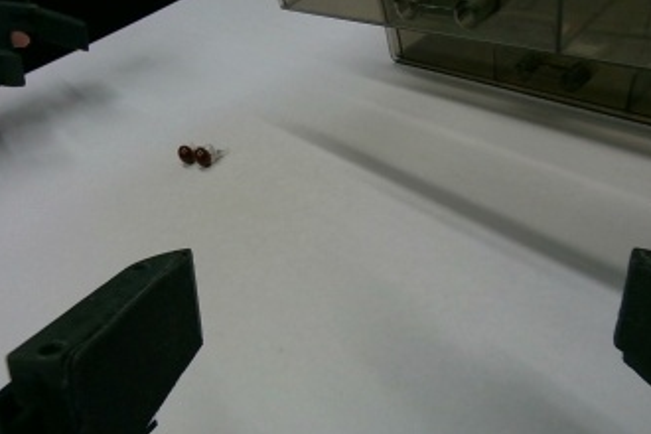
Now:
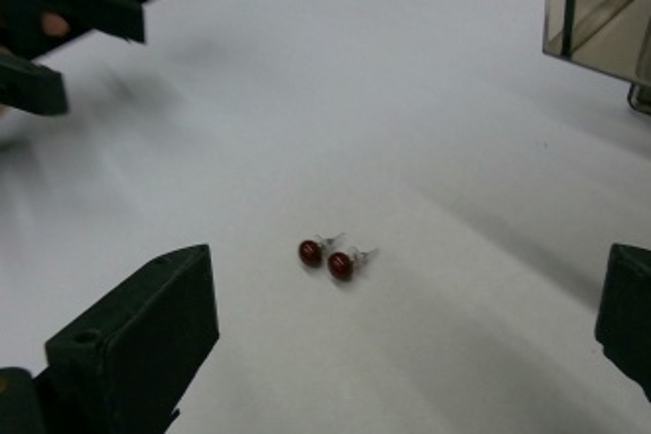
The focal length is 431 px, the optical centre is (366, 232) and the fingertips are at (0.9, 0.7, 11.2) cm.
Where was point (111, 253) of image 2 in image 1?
[58, 183]
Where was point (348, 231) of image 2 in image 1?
[214, 144]
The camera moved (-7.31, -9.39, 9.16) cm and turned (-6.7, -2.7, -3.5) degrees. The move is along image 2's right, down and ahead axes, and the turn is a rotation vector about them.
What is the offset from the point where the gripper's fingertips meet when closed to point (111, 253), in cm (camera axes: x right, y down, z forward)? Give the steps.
Match in image 1: (58, 183)
Lens distortion: small
Without the rotation = (58, 183) rotated by (6.7, 2.7, 3.5) degrees = (86, 115)
Disparity in y = 115 - 253 = -138 px
Pixels from centre = 115 - 232 = -117 px
Depth = (focal length · move down - pixels from centre · move ahead) / disparity = (431 · (-9.39) - (-117) · 9.16) / (-138) = (-4047.09 - (-1071.72)) / (-138) = -2975.37 / (-138) = 21.6 cm
Right of the camera = (x - centre x) · depth / focal length = (111 - 366) · 21.6 / 431 = -12.8 cm
Down from the camera = (y - centre y) · depth / focal length = (253 - 232) · 21.6 / 431 = 1.1 cm
From the fingertips = (right, down, depth) - fingertips = (-12.8, 1.1, 21.6) - (0.9, 0.7, 11.2) = (-13.7, 0.4, 10.4) cm
Between the fingers? no
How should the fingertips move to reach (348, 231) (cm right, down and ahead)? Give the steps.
Match in image 1: (214, 144)
Lens distortion: small
Without the rotation = (214, 144) rotated by (6.7, 2.7, 3.5) degrees = (239, 83)
Disparity in y = 83 - 231 = -148 px
Pixels from centre = 83 - 232 = -149 px
Depth = (focal length · move down - pixels from centre · move ahead) / disparity = (431 · (-9.39) - (-149) · 9.16) / (-148) = (-4047.09 - (-1364.84)) / (-148) = -2682.25 / (-148) = 18.1 cm
Right of the camera = (x - centre x) · depth / focal length = (348 - 366) · 18.1 / 431 = -0.8 cm
Down from the camera = (y - centre y) · depth / focal length = (231 - 232) · 18.1 / 431 = 0.0 cm
From the fingertips = (right, down, depth) - fingertips = (-0.8, 0.0, 18.1) - (0.9, 0.7, 11.2) = (-1.7, -0.7, 6.9) cm
Between the fingers? no
